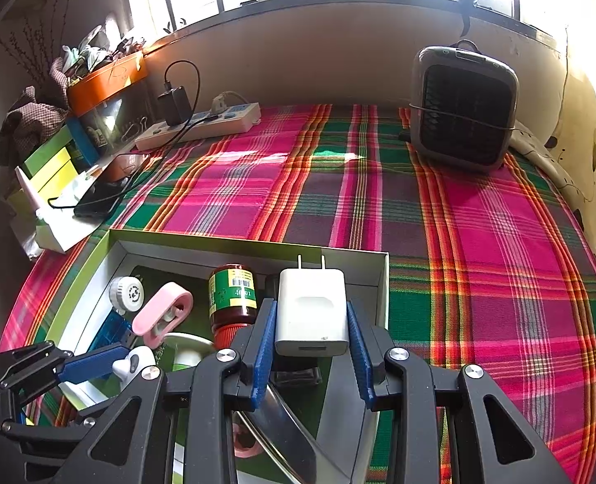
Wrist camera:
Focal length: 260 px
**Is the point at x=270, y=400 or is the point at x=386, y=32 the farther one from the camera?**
The point at x=386, y=32.

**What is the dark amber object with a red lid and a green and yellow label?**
A small bottle or jar

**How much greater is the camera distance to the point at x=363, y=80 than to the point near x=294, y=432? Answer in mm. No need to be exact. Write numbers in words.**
Two hundred seventy-five millimetres.

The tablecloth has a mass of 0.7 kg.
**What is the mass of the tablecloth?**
0.7 kg

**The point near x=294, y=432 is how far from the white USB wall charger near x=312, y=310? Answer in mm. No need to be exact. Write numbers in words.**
Fifty-eight millimetres.

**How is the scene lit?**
Bright daylight comes in from windows at the top, leaving some spots overexposed.

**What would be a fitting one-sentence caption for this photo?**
A robot gripper works above an open box of small items on a table with a colourful plaid cloth.

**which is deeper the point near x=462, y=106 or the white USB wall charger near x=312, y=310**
The point near x=462, y=106.

